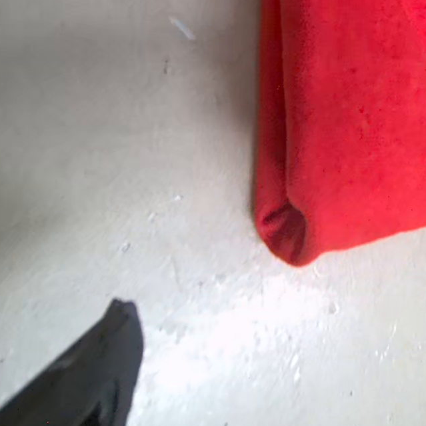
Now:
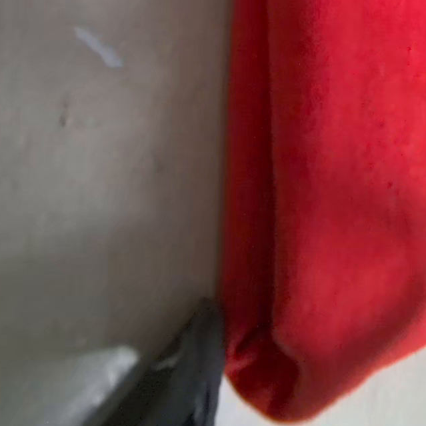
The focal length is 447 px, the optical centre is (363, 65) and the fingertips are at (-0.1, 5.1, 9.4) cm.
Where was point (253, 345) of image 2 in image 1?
[279, 216]
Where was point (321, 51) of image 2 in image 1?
[315, 28]
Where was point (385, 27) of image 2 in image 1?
[355, 10]
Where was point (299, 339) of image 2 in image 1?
[304, 208]
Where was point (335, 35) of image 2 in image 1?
[318, 15]
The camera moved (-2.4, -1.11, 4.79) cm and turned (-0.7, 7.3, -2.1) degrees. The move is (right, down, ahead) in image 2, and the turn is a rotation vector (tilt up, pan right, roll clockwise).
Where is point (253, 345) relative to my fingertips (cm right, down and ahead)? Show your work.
In image 1: (279, 216)
Lens distortion: small
Corrected for the turn = (279, 216) rotated by (0.7, -7.3, 2.1) degrees = (213, 211)
Disparity in y = 211 − 345 = -134 px
Pixels from centre = 211 − 65 = 146 px
Depth = (focal length × move down − pixels from centre × move ahead) / disparity = (447 × (-1.11) − 146 × 4.79) / (-134) = (-496.17 − 699.34) / (-134) = -1195.51 / (-134) = 8.9 cm
Right of the camera ≈ -2.2 cm
Down from the camera ≈ 5.3 cm
From the fingertips = (right, down, depth) − fingertips = (-2.2, 5.3, 8.9) − (-0.1, 5.1, 9.4) = (-2.1, 0.2, -0.5) cm
Between the fingers? maybe
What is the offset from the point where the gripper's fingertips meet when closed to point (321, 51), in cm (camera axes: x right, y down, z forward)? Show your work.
In image 1: (315, 28)
Lens distortion: small
Corrected for the turn = (315, 28) rotated by (0.7, -7.3, 2.1) degrees = (258, 19)
Disparity in x = 258 − 321 = -63 px
Pixels from centre = 258 − 363 = -105 px
Depth = (focal length × move right − pixels from centre × move ahead) / disparity = (447 × (-2.4) − (-105) × 4.79) / (-63) = (-1072.8 − (-502.95)) / (-63) = -569.85 / (-63) = 9.0 cm
Right of the camera = (x − centre x) × depth / focal length = (321 − 363) × 9.0 / 447 = -0.8 cm
Down from the camera = (y − centre y) × depth / focal length = (51 − 65) × 9.0 / 447 = -0.3 cm
From the fingertips = (right, down, depth) − fingertips = (-0.8, -0.3, 9.0) − (-0.1, 5.1, 9.4) = (-0.7, -5.4, -0.4) cm
Between the fingers? no
